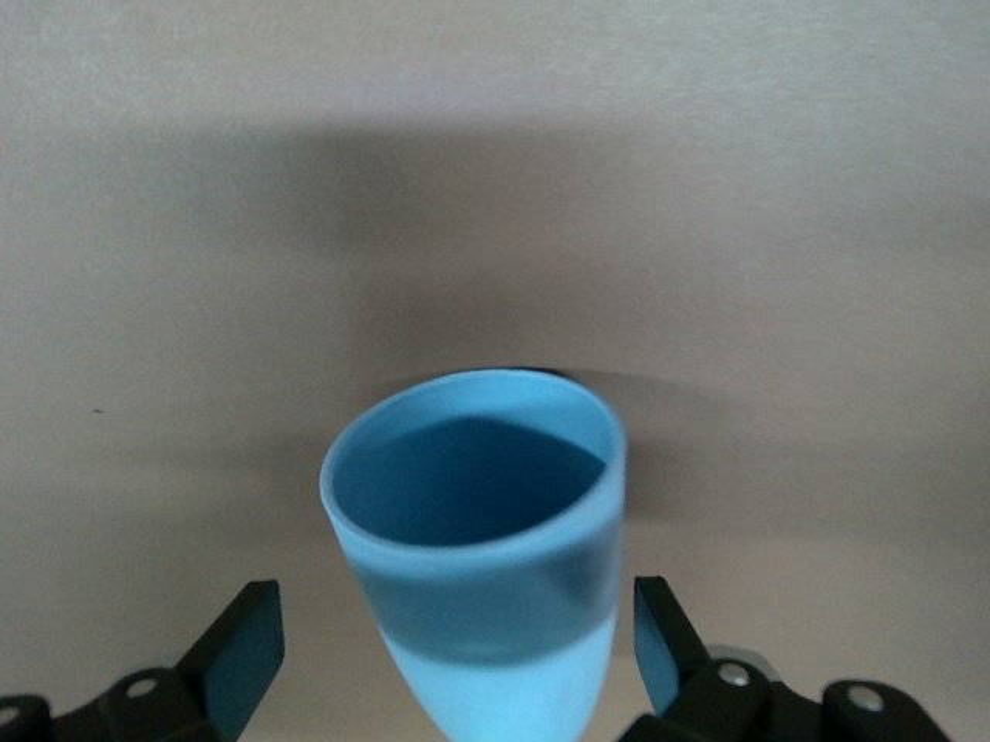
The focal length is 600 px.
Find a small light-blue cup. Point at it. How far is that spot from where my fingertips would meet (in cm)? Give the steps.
Where the fingertips would meet: at (459, 591), depth ≈ 16.4 cm
Small light-blue cup: at (472, 490), depth ≈ 19.9 cm
Ahead = object depth − fingertip depth = 19.9 − 16.4 = 3.5 cm
Right of the fingertips ≈ 0.2 cm
Down from the fingertips ≈ -2.1 cm
Total distance = √(ahead² + right² + down²) = √(3.5² + 0.2² + (-2.1)²) = 4.1 cm
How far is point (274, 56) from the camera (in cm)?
15.6
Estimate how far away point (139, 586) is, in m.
0.240
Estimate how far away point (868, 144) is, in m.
0.150
